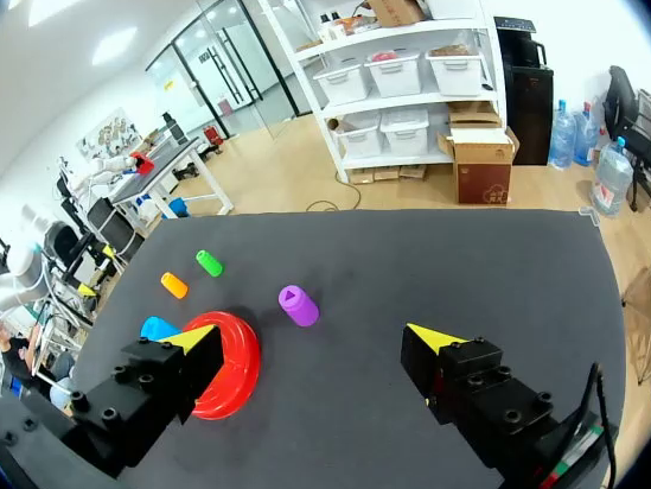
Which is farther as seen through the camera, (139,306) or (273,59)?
(273,59)

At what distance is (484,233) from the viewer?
30.3 cm

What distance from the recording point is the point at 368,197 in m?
1.617

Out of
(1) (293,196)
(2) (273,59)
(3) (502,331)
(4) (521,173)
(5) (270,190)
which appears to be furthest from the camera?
(2) (273,59)

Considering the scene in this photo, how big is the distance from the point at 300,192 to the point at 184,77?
413.4cm

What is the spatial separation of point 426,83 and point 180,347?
169.0cm

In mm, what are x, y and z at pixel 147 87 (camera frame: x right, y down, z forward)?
(-3824, -3397, 3578)

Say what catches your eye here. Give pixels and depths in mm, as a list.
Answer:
- purple cylinder (300, 304): 295 mm

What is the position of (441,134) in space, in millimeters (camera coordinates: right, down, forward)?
(790, -740, 1453)

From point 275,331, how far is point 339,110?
4.707ft

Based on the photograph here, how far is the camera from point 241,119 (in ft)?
13.314

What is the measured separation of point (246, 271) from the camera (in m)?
0.432

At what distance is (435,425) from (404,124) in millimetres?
1613

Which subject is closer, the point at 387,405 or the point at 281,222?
the point at 387,405

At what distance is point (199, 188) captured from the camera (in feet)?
9.598

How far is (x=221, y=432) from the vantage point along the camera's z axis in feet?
0.794

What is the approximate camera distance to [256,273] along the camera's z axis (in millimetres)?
418

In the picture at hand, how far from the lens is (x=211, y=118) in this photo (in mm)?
4193
